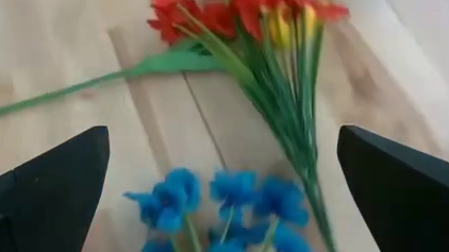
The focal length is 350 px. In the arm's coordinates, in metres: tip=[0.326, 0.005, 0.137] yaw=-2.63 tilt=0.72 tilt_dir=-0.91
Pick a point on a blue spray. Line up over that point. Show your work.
Blue spray: pixel (231, 187)
Where the gripper would land: (240, 178)
Offset right in the picture ≈ -0.007 m
Offset up in the picture ≈ -0.006 m
Picture right, in the arm's axes = (cos(yaw), sin(yaw)) = (cos(-2.63), sin(-2.63)) = (-0.872, -0.490)
Picture up, in the arm's axes = (-sin(yaw), cos(yaw)) = (0.490, -0.872)
Move = offset right × picture right + offset up × picture up = -0.007 × (-0.872, -0.490) + (-0.006) × (0.490, -0.872) = (0.003, 0.009) m
Target = tip + move = (0.326, 0.005) + (0.003, 0.009) = (0.329, 0.014) m
Length of the move = √(0.003² + 0.009²) = 0.009 m
Lined up to begin with (within 0.02 m)? 0.009 < 0.02, so yes
